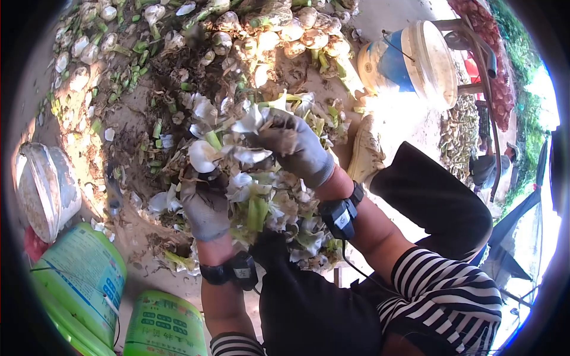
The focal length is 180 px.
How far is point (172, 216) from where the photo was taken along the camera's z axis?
35.1cm

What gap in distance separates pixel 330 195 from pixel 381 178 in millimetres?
257

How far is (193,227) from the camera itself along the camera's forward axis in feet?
0.81

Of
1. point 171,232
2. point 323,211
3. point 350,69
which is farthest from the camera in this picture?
point 350,69

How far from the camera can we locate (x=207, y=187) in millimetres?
281

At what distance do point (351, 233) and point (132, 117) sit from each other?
0.51m

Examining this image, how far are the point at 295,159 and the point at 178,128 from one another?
0.966ft

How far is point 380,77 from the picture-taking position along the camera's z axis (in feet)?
1.35

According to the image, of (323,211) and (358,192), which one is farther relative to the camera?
(358,192)

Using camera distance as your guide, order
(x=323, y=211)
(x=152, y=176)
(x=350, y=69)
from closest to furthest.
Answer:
(x=323, y=211) → (x=152, y=176) → (x=350, y=69)

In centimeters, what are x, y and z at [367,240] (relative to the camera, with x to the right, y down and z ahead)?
(13.6, 11.7, 27.2)

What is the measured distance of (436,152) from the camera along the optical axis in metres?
0.79

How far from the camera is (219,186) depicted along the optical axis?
0.956ft

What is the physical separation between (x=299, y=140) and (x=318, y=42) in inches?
11.00

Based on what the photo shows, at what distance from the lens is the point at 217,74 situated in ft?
1.10

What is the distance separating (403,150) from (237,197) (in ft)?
1.38

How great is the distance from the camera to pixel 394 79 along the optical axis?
0.38m

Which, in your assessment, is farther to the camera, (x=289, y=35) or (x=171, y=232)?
(x=171, y=232)

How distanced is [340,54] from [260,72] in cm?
19.9

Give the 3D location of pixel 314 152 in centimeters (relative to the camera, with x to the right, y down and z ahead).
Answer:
(3.4, -2.4, 22.8)

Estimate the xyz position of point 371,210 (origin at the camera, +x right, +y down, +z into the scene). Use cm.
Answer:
(13.7, 6.3, 26.9)

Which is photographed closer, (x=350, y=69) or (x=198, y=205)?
(x=198, y=205)

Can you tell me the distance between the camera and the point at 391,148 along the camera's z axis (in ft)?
2.01
